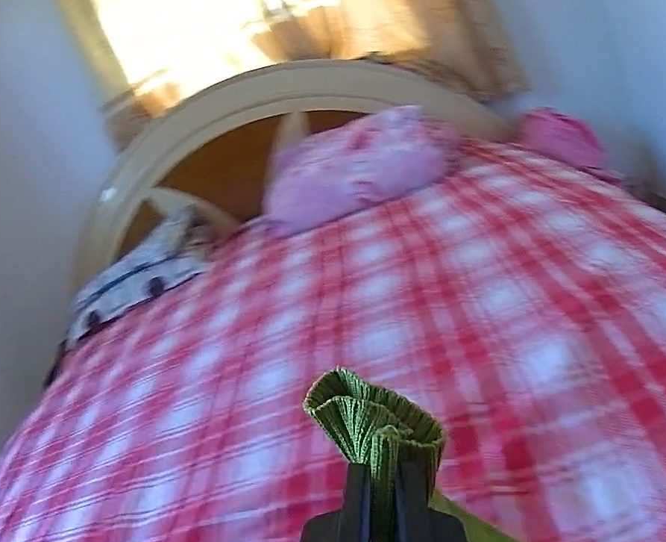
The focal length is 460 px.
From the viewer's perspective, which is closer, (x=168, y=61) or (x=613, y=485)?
(x=613, y=485)

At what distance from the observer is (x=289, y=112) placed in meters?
1.547

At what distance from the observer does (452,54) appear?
1.493 metres

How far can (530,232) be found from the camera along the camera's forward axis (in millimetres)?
700

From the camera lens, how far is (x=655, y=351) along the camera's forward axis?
361 mm

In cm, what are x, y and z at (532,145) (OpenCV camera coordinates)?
(63.3, -43.4, 136.3)

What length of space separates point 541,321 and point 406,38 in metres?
1.365

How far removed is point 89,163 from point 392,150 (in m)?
1.240

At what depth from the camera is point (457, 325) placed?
559 millimetres

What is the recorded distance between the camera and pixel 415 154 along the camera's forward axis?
1170mm

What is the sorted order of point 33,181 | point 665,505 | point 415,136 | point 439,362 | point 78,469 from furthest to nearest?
1. point 33,181
2. point 415,136
3. point 78,469
4. point 439,362
5. point 665,505

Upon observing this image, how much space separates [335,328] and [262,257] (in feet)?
1.886

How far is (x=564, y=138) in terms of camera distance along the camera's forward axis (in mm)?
1298

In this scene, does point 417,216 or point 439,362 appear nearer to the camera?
point 439,362

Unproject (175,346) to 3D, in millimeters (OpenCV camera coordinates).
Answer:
(-339, 152, 935)

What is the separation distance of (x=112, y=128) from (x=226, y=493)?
1.563m

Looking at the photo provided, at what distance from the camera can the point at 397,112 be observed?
1.269m

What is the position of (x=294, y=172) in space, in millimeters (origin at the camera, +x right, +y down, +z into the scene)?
(-120, -302, 1383)

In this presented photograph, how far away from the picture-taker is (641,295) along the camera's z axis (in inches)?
17.43

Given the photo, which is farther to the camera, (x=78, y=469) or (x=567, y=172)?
(x=567, y=172)

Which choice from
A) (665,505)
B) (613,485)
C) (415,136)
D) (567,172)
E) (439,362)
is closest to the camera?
(665,505)

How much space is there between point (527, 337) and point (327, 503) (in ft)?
0.912

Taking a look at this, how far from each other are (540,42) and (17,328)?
2.613 meters
